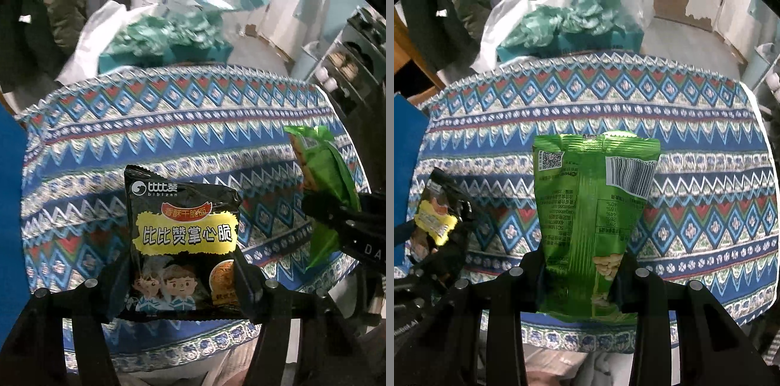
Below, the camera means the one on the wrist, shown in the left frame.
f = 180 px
Of the spot at [231, 256] and the spot at [291, 236], the camera is closer to the spot at [231, 256].
In camera coordinates, the spot at [128, 140] has a depth of 22cm.
As for the spot at [87, 245] and the spot at [140, 89], the farther away is the spot at [140, 89].
From where the picture was taken, the patterned tablecloth @ [181, 124] is about 24cm away.
In this photo, of the spot at [66, 205] and the spot at [133, 231], the one closer to the camera is the spot at [133, 231].
Measured point to point, the spot at [140, 89] and the patterned tablecloth @ [181, 124] are 9cm apart.
